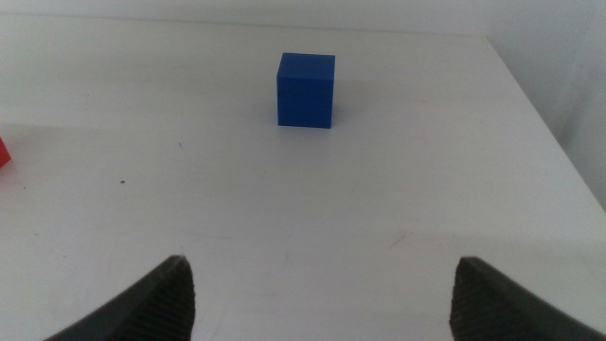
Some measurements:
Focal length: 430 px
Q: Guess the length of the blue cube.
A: Looks like 7.2cm.
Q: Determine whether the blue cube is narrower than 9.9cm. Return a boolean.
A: True
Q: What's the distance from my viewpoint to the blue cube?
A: Its depth is about 38.9cm.
